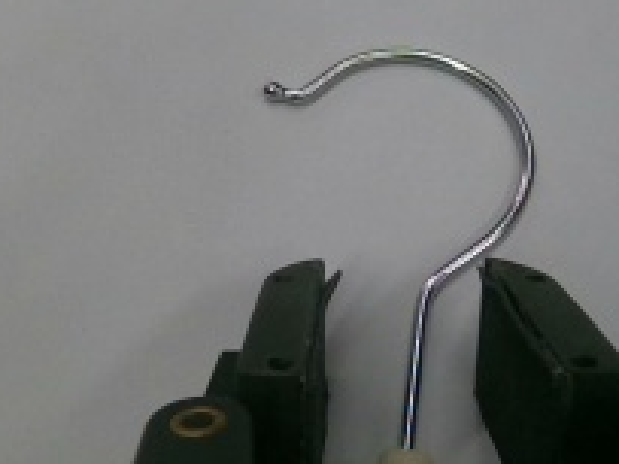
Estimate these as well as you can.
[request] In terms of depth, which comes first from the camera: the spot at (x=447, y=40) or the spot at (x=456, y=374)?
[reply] the spot at (x=456, y=374)
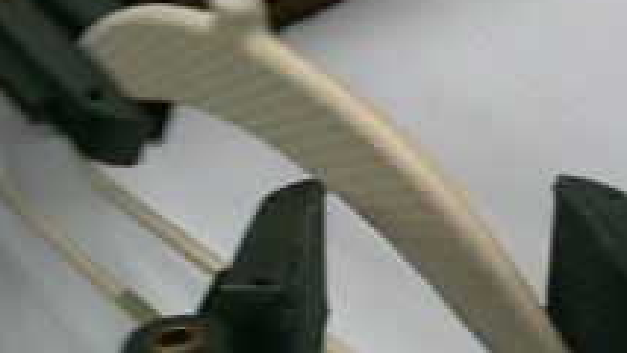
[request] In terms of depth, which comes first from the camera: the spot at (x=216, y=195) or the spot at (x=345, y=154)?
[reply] the spot at (x=345, y=154)
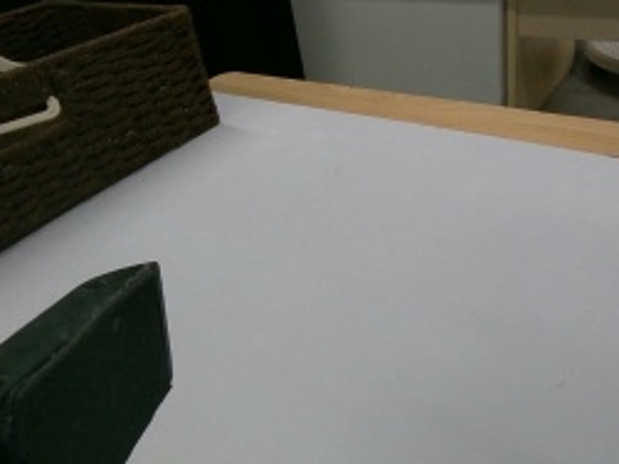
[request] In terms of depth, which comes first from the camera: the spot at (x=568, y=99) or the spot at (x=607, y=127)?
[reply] the spot at (x=607, y=127)
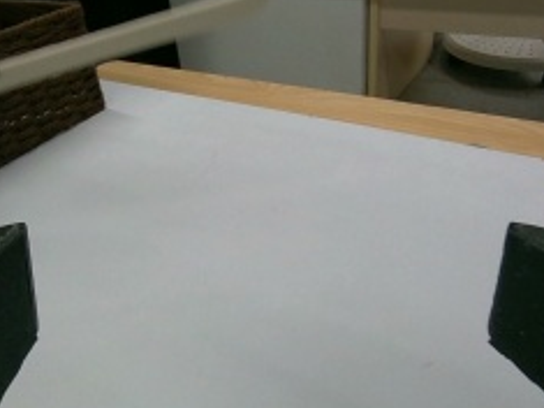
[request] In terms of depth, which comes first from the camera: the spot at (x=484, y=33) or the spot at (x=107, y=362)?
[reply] the spot at (x=107, y=362)
